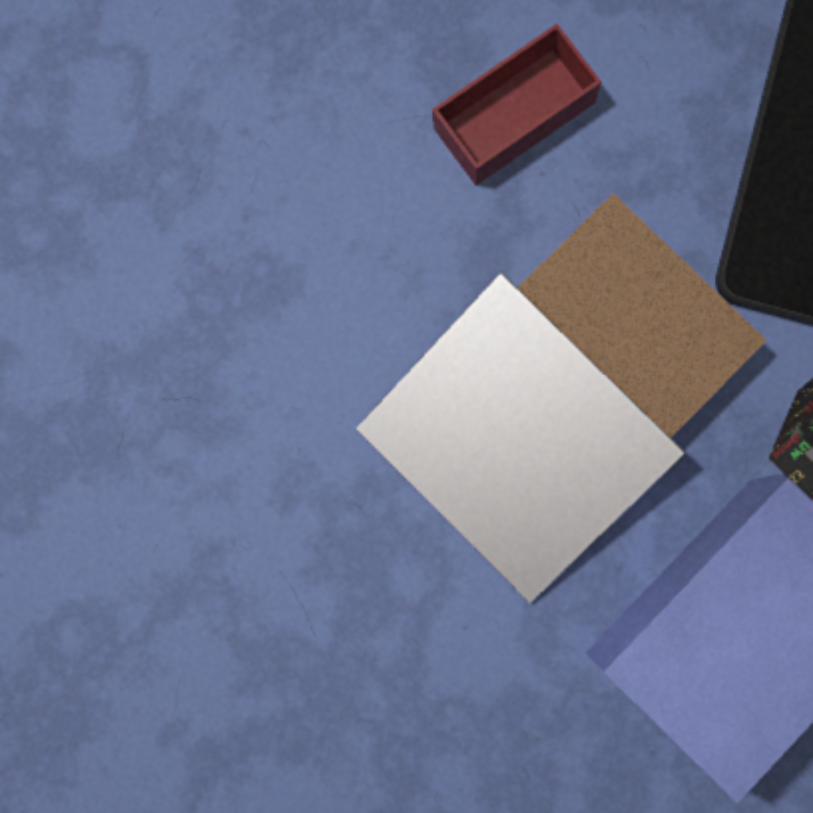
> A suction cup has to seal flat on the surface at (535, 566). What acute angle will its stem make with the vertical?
About 15 degrees.
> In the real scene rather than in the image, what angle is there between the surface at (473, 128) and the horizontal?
About 0 degrees.
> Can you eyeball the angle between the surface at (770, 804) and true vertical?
About 90 degrees.
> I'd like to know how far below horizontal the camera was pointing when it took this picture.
About 81 degrees.
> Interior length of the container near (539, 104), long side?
About 6.1 centimetres.
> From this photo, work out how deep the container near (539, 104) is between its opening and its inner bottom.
About 1.8 centimetres.
